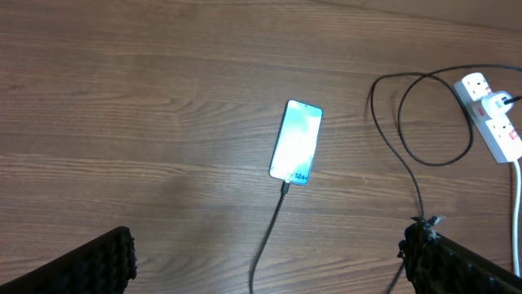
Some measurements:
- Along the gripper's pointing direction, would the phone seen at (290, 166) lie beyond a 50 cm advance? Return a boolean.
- False
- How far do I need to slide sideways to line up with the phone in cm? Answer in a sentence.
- Measured left/right from the fingertips, the phone sits 5.5 cm right.
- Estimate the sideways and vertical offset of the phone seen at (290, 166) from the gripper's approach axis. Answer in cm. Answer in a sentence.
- Aligning the claw with the phone seen at (290, 166) in the gripper's frame takes 5.5 cm right and 18.2 cm down.
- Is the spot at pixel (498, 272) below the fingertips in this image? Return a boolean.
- True.
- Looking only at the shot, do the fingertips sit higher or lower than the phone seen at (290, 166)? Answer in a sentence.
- The fingertips are lower in the shot.
